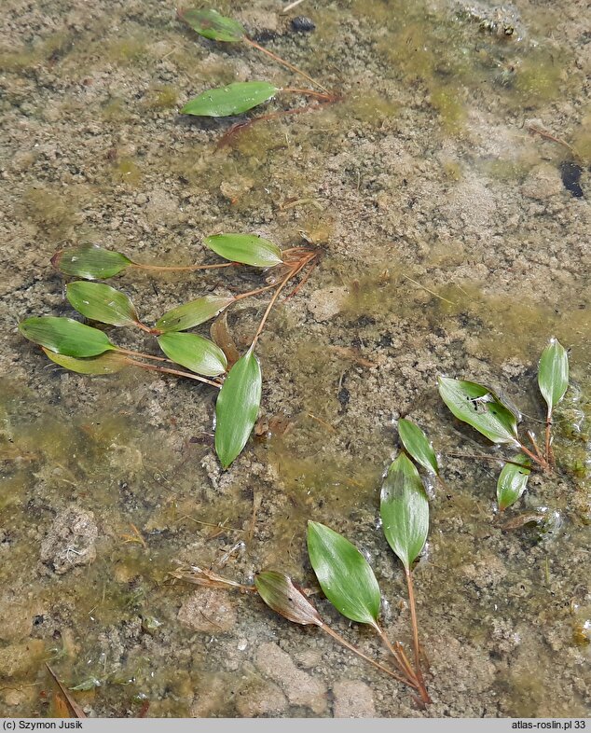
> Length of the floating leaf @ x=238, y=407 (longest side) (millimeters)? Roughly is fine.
68 millimetres
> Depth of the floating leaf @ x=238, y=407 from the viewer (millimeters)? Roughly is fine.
499 millimetres
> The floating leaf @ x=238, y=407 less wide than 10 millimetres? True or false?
False
